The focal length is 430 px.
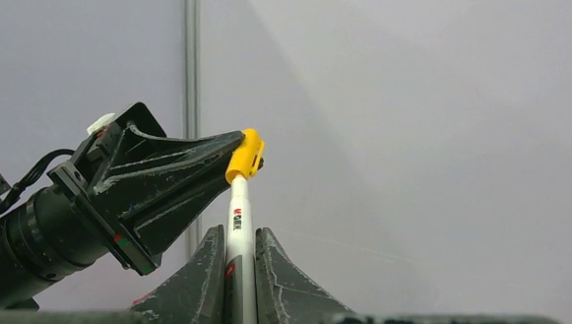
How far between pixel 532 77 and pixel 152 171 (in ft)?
2.007

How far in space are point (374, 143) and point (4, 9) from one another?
658 millimetres

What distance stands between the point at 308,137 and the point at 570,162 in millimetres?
420

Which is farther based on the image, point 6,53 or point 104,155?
point 6,53

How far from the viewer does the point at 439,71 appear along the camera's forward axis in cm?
71.2

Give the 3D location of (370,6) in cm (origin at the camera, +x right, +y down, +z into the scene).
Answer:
(14.3, -26.5, 76.1)

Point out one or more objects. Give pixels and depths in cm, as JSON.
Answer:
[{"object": "marker", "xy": [240, 215], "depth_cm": 16.4}, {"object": "cap", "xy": [248, 154], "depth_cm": 21.8}]

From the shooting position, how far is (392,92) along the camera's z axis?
756mm

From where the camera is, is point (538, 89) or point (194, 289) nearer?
point (194, 289)

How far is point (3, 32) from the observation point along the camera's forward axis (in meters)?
0.653

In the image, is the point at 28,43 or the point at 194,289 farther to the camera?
the point at 28,43

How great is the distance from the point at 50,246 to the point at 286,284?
212 mm

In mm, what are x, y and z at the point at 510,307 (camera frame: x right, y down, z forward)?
(349, 229, 685)

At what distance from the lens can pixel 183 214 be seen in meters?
0.231

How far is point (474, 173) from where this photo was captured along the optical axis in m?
0.700

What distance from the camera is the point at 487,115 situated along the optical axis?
68.2cm

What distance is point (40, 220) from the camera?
245mm

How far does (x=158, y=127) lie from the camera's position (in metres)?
0.352
